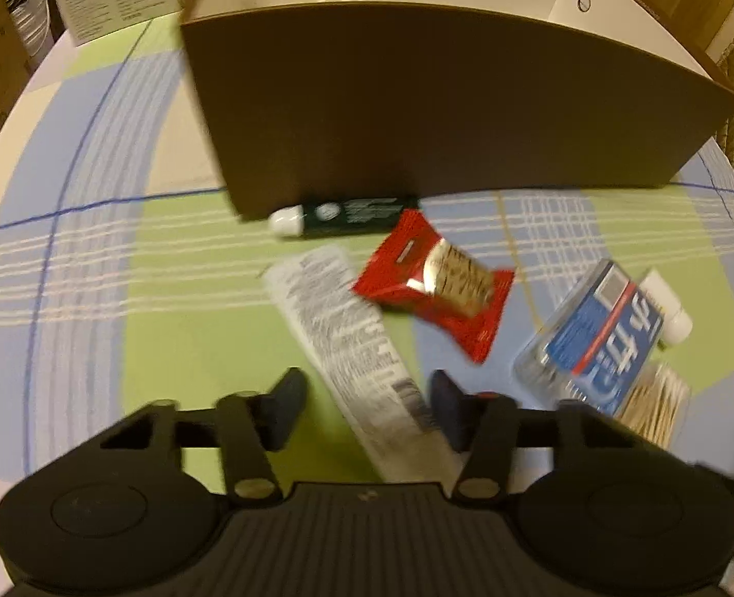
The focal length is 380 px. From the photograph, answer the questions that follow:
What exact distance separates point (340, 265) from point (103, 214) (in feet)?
0.505

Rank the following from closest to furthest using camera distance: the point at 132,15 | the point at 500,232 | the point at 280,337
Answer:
1. the point at 280,337
2. the point at 500,232
3. the point at 132,15

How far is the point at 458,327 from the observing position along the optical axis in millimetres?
171

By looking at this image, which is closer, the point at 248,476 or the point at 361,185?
the point at 248,476

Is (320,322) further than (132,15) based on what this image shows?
No

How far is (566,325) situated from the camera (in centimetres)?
16.0

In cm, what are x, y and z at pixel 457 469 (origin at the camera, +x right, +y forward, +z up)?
(4.1, 15.9, -7.8)

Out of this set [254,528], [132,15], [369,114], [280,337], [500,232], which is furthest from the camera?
[132,15]

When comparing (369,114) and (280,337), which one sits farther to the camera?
(280,337)

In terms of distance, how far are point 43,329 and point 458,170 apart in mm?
254

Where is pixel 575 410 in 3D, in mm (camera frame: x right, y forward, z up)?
(54, 85, -29)

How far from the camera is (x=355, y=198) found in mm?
202

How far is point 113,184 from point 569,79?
26.6 cm

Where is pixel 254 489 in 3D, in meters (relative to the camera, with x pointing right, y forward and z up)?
(-0.020, 0.061, -0.035)

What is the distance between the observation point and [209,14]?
129 mm

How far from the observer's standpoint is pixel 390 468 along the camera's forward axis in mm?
157

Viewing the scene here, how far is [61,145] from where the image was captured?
8.22 inches

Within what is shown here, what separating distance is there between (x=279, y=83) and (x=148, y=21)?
33.0cm

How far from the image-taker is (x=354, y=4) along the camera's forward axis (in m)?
0.096

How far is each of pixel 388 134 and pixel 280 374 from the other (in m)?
0.119

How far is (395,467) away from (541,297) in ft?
0.395

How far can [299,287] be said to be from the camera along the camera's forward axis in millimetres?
187

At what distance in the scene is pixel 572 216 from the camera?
22.3 centimetres
